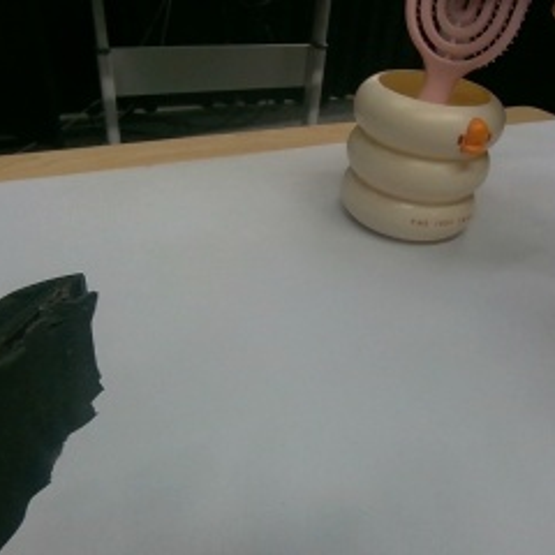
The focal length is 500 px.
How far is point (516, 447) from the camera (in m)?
0.232
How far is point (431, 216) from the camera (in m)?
0.348
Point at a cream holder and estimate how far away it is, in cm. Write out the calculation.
Position in the image: (422, 142)
Edge pixels: (348, 142), (486, 171)
Size in the image = sqrt((486 - 348)^2 + (171 - 142)^2) = 141 px
Physical size ≈ 9.7 cm
Depth = focal length * physical size / size in the image = 500 * 9.7 / 141 = 34.4 cm
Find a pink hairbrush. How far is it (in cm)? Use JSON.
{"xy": [461, 28], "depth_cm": 30.5}
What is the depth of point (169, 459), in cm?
21.1
